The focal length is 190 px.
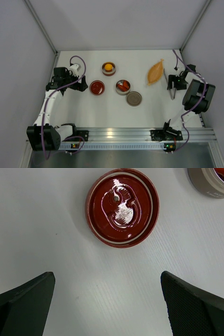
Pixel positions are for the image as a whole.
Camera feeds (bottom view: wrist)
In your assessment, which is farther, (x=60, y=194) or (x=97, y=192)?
(x=60, y=194)

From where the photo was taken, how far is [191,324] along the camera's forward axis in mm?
96

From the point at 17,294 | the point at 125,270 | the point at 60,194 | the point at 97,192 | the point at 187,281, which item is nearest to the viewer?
the point at 17,294

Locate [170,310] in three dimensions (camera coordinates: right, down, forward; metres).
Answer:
(0.040, 0.041, 0.130)

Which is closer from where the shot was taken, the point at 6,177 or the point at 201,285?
the point at 6,177

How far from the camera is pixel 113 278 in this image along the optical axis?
30.8 cm

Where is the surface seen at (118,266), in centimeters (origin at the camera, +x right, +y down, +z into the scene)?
(1.1, 2.4, 30.9)

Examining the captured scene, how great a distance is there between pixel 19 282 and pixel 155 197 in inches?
9.72

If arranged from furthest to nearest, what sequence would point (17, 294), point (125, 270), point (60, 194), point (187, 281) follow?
1. point (187, 281)
2. point (125, 270)
3. point (60, 194)
4. point (17, 294)

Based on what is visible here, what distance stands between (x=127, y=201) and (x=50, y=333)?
0.241 meters

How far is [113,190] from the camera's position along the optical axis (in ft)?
0.897

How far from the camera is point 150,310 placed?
0.323 m

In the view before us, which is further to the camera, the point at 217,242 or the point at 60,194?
the point at 217,242

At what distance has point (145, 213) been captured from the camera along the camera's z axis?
0.295 metres

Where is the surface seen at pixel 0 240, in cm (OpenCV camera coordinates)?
(-16.8, -1.8, 27.0)

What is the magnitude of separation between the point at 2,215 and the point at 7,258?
6.4 centimetres

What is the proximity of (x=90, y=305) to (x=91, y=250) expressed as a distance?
0.298 feet

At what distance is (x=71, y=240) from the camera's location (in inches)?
11.48

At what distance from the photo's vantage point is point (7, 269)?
0.897 feet

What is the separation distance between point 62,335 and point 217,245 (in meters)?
0.315

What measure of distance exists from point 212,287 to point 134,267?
15.7cm

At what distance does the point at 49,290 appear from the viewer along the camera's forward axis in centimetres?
13.7

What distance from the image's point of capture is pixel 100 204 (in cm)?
27.1
